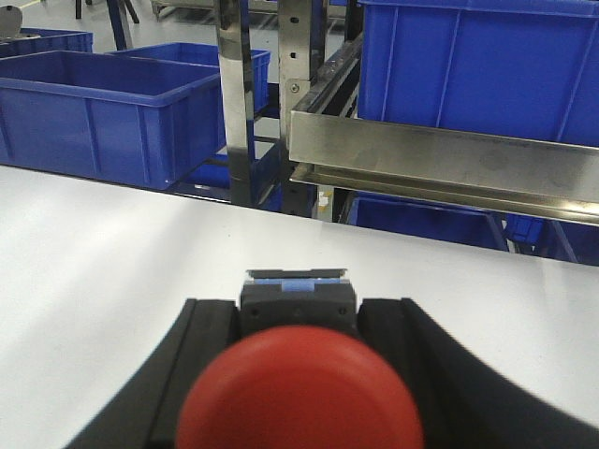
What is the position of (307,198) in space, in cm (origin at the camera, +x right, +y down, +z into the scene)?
(1.5, -2.0, 83.8)

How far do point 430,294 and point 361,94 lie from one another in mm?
268

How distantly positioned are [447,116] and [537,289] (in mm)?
248

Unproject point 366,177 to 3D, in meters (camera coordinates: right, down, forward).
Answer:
(0.092, -0.045, 0.636)

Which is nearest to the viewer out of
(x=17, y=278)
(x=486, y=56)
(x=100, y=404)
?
(x=100, y=404)

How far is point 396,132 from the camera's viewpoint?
572 mm

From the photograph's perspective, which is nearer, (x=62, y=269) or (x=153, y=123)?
(x=62, y=269)

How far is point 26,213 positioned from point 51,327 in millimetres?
244

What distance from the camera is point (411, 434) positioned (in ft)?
0.239

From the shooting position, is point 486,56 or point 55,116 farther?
point 55,116

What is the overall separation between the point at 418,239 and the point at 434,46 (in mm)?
265

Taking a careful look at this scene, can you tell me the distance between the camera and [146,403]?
0.258ft

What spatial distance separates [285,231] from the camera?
677 mm

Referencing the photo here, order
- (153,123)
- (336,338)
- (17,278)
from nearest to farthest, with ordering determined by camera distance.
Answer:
(336,338) → (17,278) → (153,123)

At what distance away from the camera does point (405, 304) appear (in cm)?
11.3

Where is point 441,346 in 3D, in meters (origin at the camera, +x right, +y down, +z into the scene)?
(0.028, 0.028, 0.094)

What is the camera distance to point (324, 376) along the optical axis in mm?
77

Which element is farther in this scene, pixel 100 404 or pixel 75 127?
pixel 75 127

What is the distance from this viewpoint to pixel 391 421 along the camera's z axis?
2.86 inches

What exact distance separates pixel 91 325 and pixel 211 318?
0.502m

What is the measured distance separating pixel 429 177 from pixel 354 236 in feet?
0.467

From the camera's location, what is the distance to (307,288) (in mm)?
116

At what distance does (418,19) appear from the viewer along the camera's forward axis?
1.700 feet
